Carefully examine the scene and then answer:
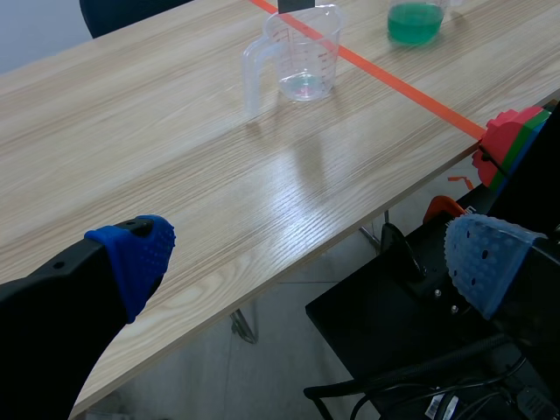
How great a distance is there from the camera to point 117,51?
1.893 ft

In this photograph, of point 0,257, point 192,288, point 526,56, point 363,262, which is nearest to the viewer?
point 192,288

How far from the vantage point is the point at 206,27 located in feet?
1.94

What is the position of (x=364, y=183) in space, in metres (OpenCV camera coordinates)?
(0.085, -0.035, 0.358)

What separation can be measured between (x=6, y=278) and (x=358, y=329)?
16.93 inches

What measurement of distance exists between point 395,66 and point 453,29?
0.13m

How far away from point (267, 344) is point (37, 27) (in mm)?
997

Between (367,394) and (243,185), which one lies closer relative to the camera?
(243,185)

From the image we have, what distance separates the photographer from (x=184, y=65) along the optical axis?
529 millimetres

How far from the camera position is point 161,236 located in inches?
4.05

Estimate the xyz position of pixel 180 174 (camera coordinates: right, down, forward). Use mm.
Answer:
(-116, -49, 393)

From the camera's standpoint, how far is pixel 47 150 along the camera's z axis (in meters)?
0.44

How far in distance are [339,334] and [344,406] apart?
0.48 meters

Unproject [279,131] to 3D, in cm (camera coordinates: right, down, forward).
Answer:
(-0.3, -10.4, 41.8)

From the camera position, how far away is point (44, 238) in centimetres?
36.0

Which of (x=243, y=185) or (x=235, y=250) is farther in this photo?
(x=243, y=185)

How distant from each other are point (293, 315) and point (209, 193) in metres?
0.73

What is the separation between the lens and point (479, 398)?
1.354 feet

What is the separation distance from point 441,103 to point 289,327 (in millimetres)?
764

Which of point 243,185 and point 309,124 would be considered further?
point 309,124

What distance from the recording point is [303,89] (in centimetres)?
43.2

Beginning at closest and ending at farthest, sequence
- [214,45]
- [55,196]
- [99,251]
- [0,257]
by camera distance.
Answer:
[99,251], [0,257], [55,196], [214,45]

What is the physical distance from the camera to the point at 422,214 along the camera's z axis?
3.702 ft
